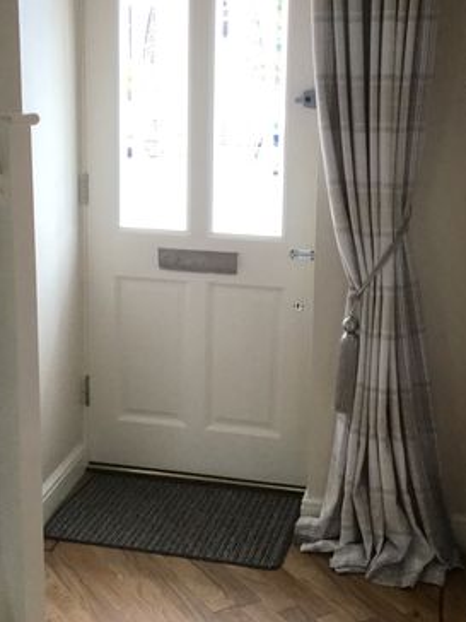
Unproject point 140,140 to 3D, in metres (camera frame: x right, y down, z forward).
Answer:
(-0.34, -0.62, 3.41)

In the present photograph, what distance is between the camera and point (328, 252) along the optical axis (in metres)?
3.08

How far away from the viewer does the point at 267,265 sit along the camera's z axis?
3419mm

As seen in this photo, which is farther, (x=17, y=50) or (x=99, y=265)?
(x=99, y=265)

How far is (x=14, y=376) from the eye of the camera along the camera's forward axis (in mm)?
1574

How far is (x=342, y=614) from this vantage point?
2878 mm

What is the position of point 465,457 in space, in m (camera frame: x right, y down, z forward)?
(0.77, 0.48, 3.17)

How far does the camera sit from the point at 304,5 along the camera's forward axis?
313 centimetres

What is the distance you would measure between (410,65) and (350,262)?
0.63 meters

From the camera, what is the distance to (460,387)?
312 centimetres

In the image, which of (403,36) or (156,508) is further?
(156,508)

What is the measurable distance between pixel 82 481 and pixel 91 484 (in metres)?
0.05

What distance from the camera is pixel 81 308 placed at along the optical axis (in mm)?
3609

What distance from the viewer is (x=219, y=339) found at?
139 inches

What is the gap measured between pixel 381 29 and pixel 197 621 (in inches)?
72.3

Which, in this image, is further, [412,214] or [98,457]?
[98,457]

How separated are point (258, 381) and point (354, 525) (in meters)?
0.66

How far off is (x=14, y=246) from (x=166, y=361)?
210cm

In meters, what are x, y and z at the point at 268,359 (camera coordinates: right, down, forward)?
(0.13, 0.18, 3.51)

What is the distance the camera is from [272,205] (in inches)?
133

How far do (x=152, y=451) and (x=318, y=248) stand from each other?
1.14 meters
